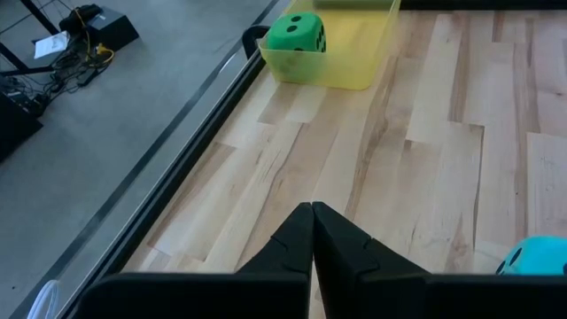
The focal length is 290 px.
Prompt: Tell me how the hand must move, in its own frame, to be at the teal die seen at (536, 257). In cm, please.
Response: 16.3 right, then 7.4 down, then 6.7 forward

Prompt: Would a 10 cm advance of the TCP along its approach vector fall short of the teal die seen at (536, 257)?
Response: No.

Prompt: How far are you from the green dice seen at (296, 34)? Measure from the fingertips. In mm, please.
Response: 379

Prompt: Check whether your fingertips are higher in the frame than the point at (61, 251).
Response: Yes.

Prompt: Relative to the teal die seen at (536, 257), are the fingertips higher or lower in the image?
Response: Higher.

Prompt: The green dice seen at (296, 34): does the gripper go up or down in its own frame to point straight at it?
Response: up

